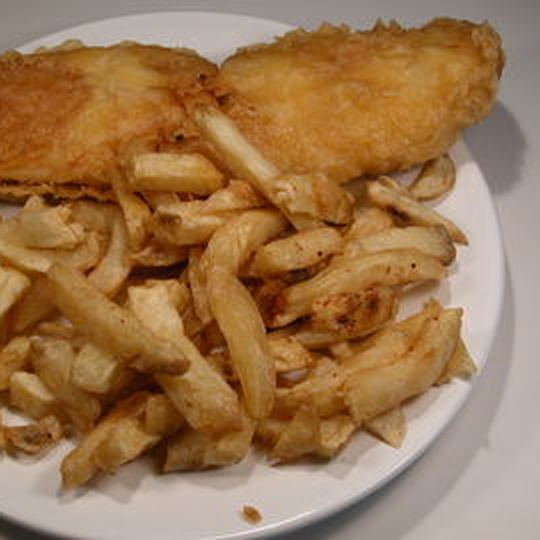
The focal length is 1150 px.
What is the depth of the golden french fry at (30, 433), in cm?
43.1
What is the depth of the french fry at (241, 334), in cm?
43.0
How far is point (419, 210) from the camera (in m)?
0.479
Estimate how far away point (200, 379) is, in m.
0.429
